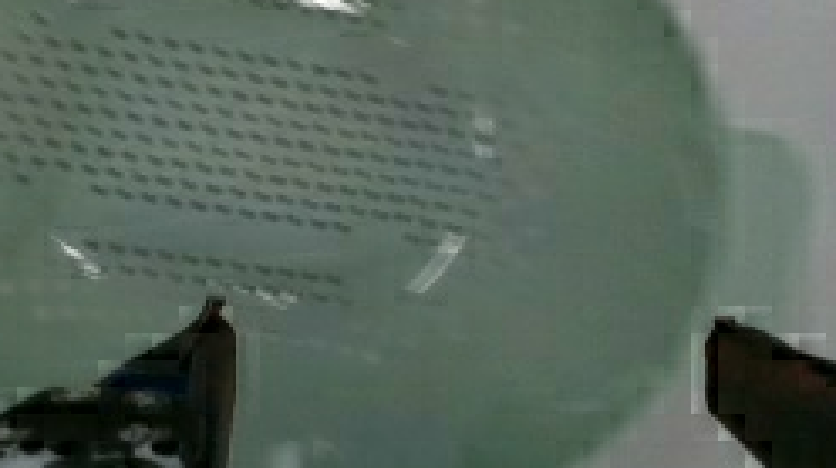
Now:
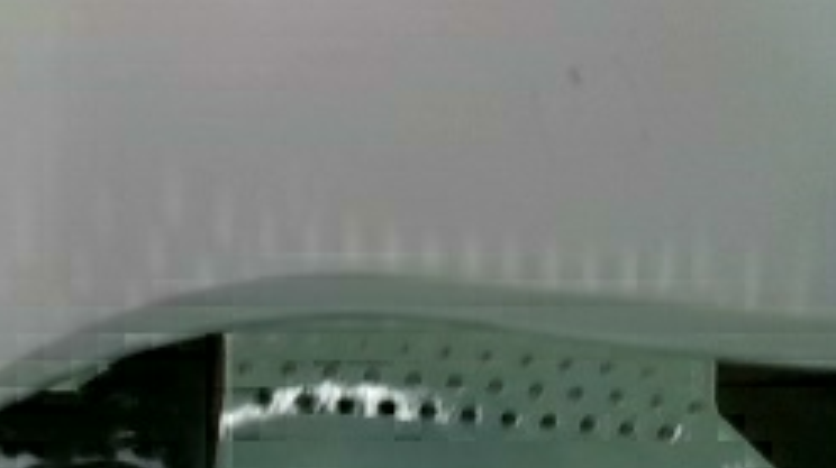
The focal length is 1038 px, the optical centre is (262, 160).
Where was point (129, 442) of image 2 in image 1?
on the gripper
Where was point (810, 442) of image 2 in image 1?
on the gripper
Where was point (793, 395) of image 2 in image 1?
on the gripper
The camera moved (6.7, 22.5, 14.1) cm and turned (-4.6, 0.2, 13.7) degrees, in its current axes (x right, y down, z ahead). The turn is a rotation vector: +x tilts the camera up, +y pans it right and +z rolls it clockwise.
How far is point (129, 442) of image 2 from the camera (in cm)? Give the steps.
In image 1: it moves with the camera, so can't triangulate
Depth by eye ~ 11.7 cm
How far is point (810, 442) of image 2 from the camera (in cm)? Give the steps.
In image 1: it moves with the camera, so can't triangulate
Depth by eye ~ 14.4 cm
